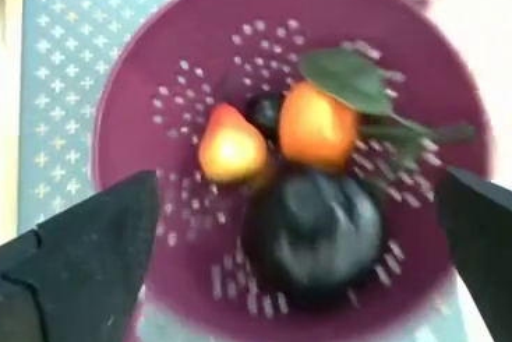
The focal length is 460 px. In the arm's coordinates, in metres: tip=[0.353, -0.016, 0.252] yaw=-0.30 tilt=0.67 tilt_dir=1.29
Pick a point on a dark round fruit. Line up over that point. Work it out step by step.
Dark round fruit: pixel (313, 217)
Spot straight below the gripper: (297, 219)
Offset right in the image ~ 0.006 m
Offset up in the image ~ 0.001 m
Image right, in the arm's axes = (cos(yaw), sin(yaw)) = (cos(-0.30), sin(-0.30)) = (0.955, -0.296)
Image up, in the arm's axes = (-sin(yaw), cos(yaw)) = (0.296, 0.955)
Move = offset right * image right + offset up * image up = 0.006 * (0.955, -0.296) + 0.001 * (0.296, 0.955) = (0.006, -0.001) m
New position = tip + move = (0.353, -0.016) + (0.006, -0.001) = (0.359, -0.017) m
Distance to move = sqrt(0.006**2 + (-0.001)**2) = 0.006 m
Lined up before moving (within 0.02 m)? 0.006 < 0.02, so yes
